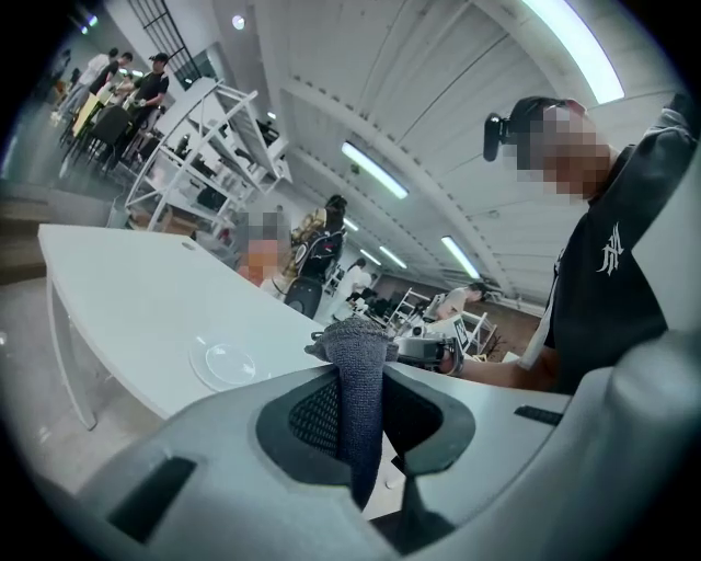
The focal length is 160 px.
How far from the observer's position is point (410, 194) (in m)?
2.897

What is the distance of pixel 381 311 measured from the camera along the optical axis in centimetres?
549.2

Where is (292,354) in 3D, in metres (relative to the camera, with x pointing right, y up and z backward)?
(-0.187, -0.232, -0.472)

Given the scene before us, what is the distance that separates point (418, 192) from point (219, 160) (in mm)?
3413

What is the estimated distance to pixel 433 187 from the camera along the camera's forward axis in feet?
7.235

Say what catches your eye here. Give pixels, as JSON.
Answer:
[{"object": "cloth", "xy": [359, 384]}]

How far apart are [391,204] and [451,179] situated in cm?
182.8

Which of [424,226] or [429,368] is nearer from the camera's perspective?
[429,368]

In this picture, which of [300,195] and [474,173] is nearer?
[474,173]

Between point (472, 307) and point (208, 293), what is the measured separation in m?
5.163

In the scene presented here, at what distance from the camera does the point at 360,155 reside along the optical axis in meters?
2.131

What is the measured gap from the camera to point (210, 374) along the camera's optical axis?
0.235 m

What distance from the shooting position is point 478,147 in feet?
4.170

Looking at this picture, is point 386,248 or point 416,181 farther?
point 386,248

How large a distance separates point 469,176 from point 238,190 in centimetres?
346.8

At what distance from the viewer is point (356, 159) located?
7.394ft

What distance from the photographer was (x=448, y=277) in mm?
4655

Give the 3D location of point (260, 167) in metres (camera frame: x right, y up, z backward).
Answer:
(-1.973, 2.397, -2.834)
